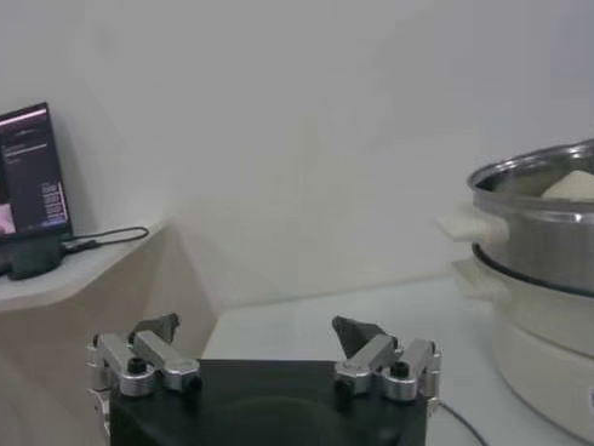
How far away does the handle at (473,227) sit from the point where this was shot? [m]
Close to 0.358 m.

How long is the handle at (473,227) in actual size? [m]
I make the handle at (473,227) about 0.065 m.

